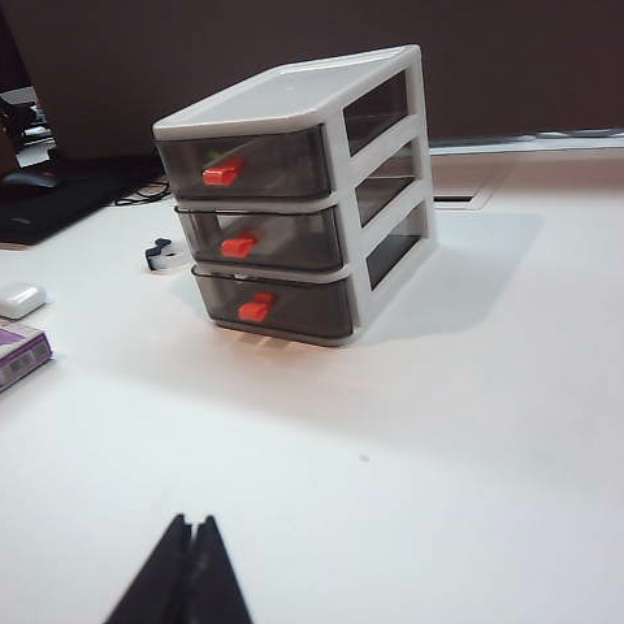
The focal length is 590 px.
**Question:** Fingertips to the drawer at (232,237): how far in millimetres? Number only.
**Answer:** 331

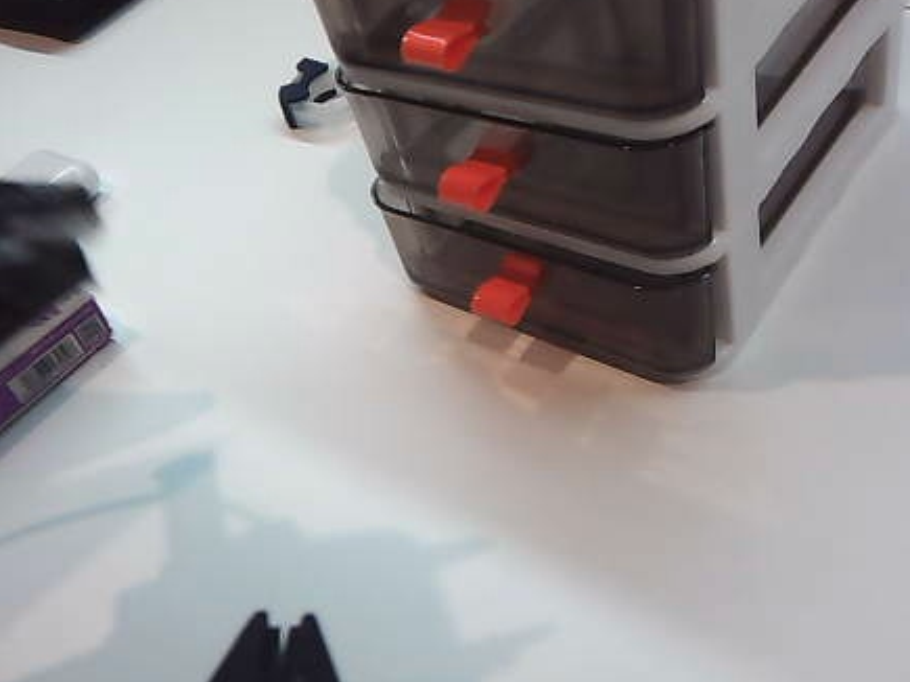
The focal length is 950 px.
**Question:** Fingertips to the drawer at (645,323): how far in millimetres? Number only.
**Answer:** 230

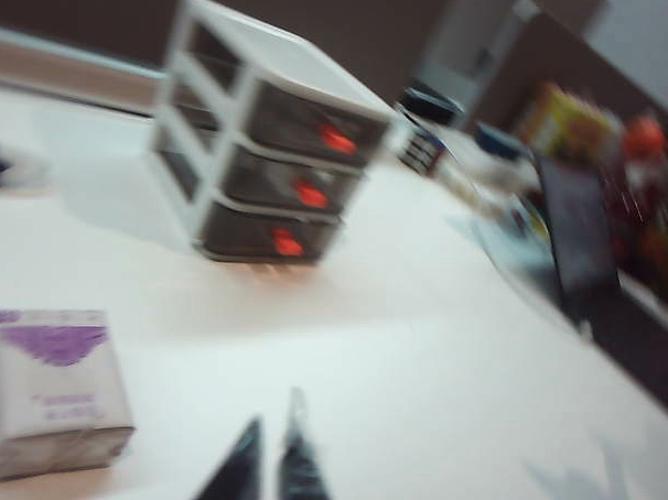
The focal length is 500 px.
**Question:** Fingertips to the drawer at (289,122): how far in millimetres? Number only.
**Answer:** 298

